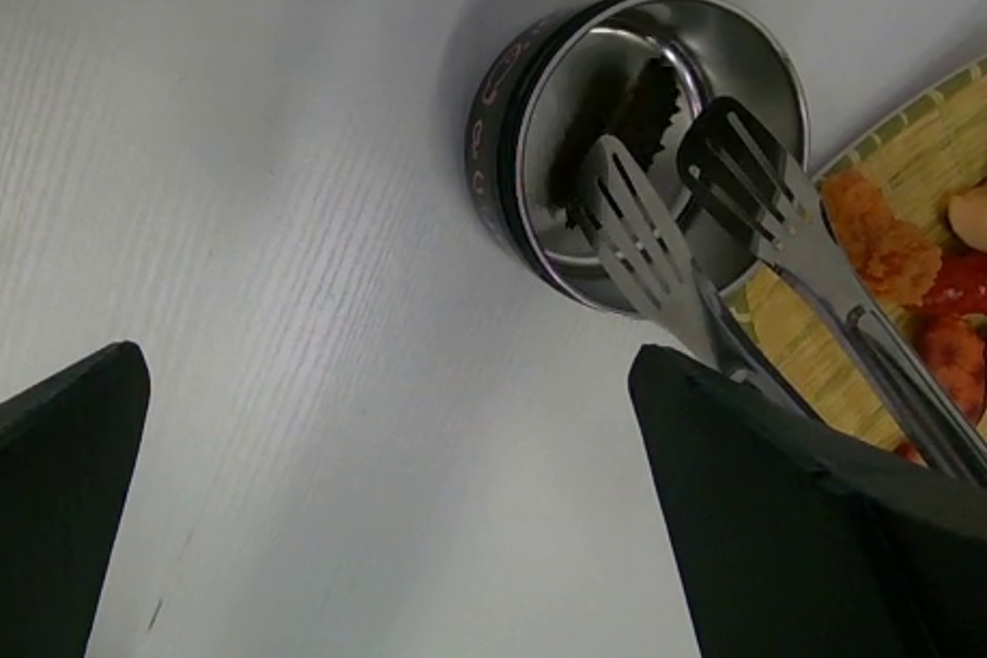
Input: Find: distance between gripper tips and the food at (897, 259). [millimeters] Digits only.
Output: 305
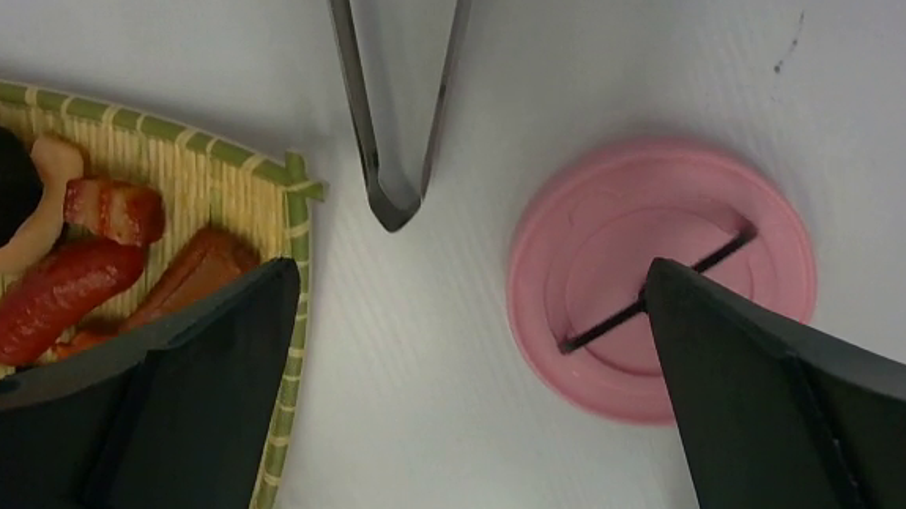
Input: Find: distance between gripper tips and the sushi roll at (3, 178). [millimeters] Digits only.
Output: 200
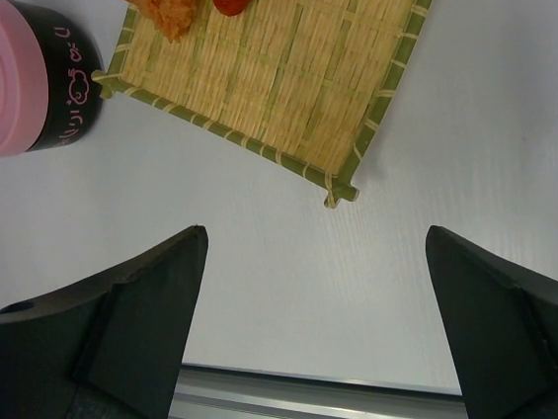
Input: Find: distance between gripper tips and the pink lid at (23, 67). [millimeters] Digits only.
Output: 249
